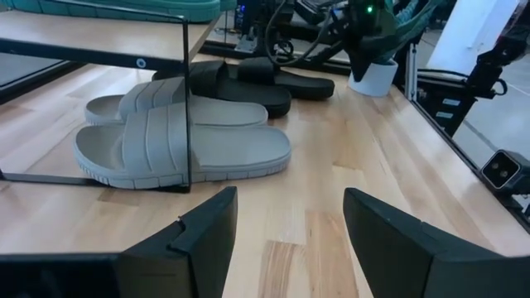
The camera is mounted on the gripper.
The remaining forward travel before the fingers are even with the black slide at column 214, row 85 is 38.0cm.
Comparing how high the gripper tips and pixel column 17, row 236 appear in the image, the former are higher.
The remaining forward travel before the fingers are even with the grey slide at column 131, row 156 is 17.3cm.
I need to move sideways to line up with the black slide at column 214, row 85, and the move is 10.4cm to the left.
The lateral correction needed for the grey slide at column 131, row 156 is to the left.
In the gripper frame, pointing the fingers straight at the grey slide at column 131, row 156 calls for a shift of 15.8cm to the left and 4.8cm down.
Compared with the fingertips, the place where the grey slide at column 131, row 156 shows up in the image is higher.
